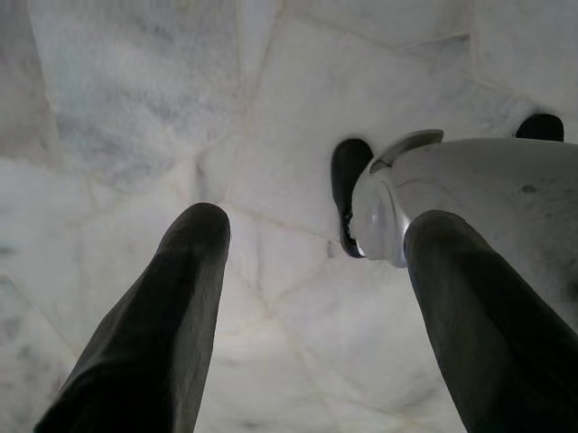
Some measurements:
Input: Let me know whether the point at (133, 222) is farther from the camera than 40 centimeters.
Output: yes
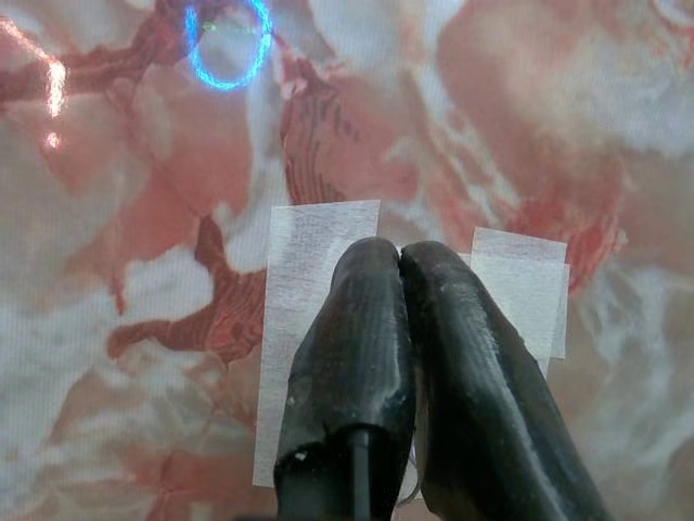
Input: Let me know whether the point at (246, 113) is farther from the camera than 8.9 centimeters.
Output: yes
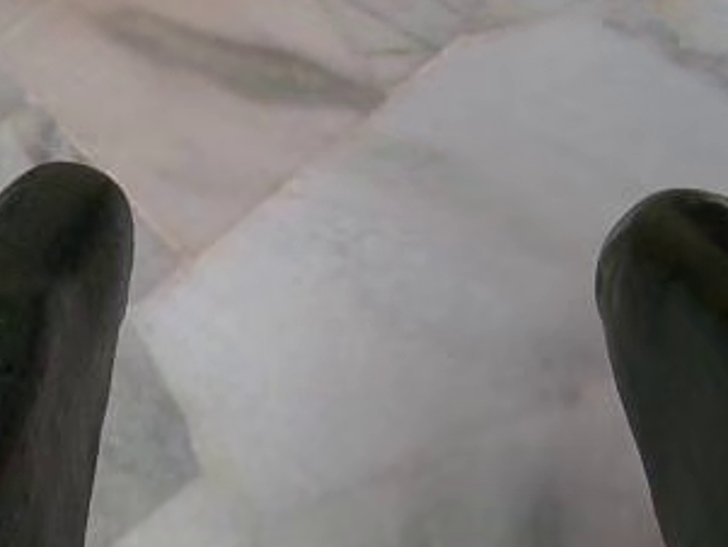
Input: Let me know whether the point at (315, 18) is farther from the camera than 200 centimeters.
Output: no
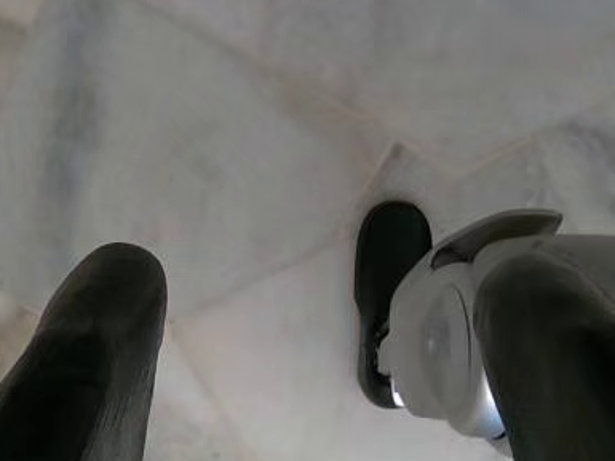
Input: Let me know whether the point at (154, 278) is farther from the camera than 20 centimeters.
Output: no
